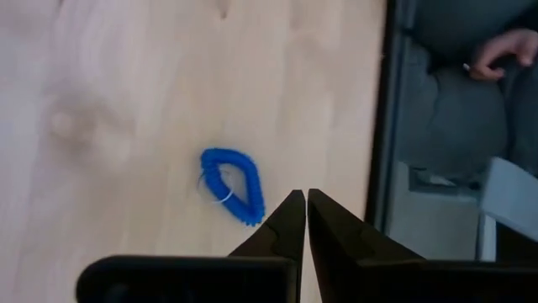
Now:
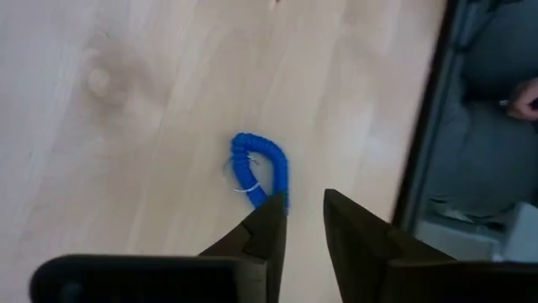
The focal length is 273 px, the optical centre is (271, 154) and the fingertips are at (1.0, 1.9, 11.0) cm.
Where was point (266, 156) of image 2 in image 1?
[236, 165]
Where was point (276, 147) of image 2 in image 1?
[243, 156]
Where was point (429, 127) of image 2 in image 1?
[389, 109]
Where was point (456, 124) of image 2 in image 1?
[424, 94]
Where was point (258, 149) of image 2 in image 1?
[226, 161]
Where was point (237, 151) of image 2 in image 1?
[207, 166]
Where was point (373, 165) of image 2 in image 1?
[341, 152]
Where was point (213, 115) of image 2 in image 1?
[178, 137]
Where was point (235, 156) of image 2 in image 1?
[206, 171]
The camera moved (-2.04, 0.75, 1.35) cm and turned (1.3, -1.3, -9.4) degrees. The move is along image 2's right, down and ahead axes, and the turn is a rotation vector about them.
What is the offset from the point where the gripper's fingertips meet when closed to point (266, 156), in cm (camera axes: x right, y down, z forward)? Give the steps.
Same point in image 1: (236, 165)
Lens distortion: small
With the camera's turn undone = (236, 165) rotated by (-1.3, 1.3, 9.4) degrees = (240, 166)
Shift in x = 240 - 266 = -26 px
Pixels from centre = 240 - 271 = -31 px
Depth = (focal length · move right - pixels from centre · move ahead) / shift = (273 · (-2.04) - (-31) · 1.35) / (-26) = (-556.92 - (-41.85)) / (-26) = -515.07 / (-26) = 19.8 cm
Right of the camera = (x - centre x) · depth / focal length = (266 - 271) · 19.8 / 273 = -0.4 cm
Down from the camera = (y - centre y) · depth / focal length = (156 - 154) · 19.8 / 273 = 0.1 cm
Offset = (right, down, depth) - fingertips = (-0.4, 0.1, 19.8) - (1.0, 1.9, 11.0) = (-1.4, -1.8, 8.8) cm
Between the fingers? no
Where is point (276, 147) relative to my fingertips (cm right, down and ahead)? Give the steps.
Same point in image 1: (243, 156)
Lens distortion: small
With the camera's turn undone = (243, 156) rotated by (-1.3, 1.3, 9.4) degrees = (249, 158)
Shift in x = 249 - 276 = -27 px
Pixels from centre = 249 - 271 = -22 px
Depth = (focal length · move right - pixels from centre · move ahead) / shift = (273 · (-2.04) - (-22) · 1.35) / (-27) = (-556.92 - (-29.7)) / (-27) = -527.22 / (-27) = 19.5 cm
Right of the camera = (x - centre x) · depth / focal length = (276 - 271) · 19.5 / 273 = 0.4 cm
Down from the camera = (y - centre y) · depth / focal length = (147 - 154) · 19.5 / 273 = -0.5 cm
Offset = (right, down, depth) - fingertips = (0.4, -0.5, 19.5) - (1.0, 1.9, 11.0) = (-0.6, -2.4, 8.5) cm
Between the fingers? no
